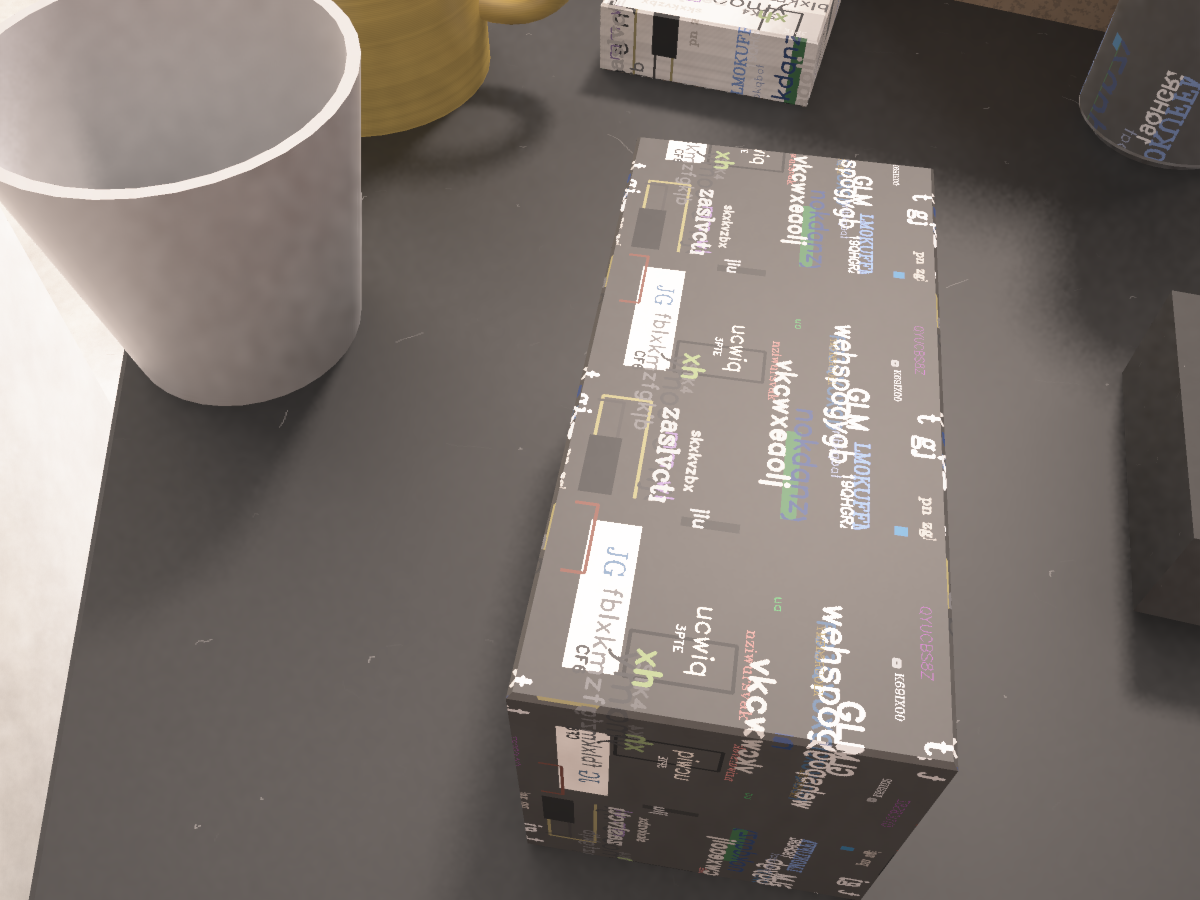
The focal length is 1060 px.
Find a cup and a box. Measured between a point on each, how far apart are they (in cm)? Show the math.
Cup: at (221, 243), depth ≈ 21.5 cm
Box: at (749, 532), depth ≈ 16.5 cm
Offset in the image plane ≈ 11.5 cm
Depth offset = 21.5 - 16.5 = 5.0 cm
Straight-line distance = sqrt(offset in the image plane^2 + depth offset^2) = sqrt(11.5^2 + 5.0^2) = 12.5 cm
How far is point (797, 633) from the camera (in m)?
0.15
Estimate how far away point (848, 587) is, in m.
0.16
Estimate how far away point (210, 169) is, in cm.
28.1
